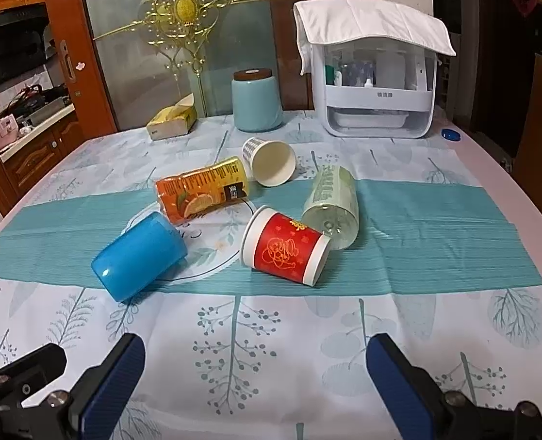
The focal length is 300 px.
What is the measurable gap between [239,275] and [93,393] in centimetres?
25.7

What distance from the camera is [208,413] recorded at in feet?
0.657

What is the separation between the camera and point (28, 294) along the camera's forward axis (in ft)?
1.029

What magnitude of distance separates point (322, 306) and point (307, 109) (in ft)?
2.166

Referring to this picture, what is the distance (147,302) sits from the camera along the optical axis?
29.7cm

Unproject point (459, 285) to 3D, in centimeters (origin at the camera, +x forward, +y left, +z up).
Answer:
(28.0, -21.4, -6.8)

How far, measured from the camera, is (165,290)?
0.310 meters

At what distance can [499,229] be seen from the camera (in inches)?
13.59

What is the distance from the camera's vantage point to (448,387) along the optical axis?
195 mm

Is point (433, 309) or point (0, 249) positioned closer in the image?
point (433, 309)

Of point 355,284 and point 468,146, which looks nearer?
point 355,284

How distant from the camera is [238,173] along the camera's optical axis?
0.400 metres

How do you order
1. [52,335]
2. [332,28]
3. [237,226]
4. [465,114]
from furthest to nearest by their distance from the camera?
[465,114], [332,28], [237,226], [52,335]

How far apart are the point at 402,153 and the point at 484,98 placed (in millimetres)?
2964

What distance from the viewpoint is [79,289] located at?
318 millimetres

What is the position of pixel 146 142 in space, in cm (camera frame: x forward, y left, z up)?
(69.3, 31.1, 20.4)

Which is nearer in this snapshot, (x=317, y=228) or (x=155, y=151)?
(x=317, y=228)

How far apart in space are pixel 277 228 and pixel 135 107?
757mm

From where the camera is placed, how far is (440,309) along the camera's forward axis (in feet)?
0.854

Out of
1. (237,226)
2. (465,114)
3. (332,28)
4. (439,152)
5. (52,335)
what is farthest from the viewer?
(465,114)

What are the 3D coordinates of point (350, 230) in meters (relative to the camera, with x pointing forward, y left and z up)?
(0.316, -0.086, -0.010)

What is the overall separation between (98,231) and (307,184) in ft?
1.108

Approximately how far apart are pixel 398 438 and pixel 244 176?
1.157ft
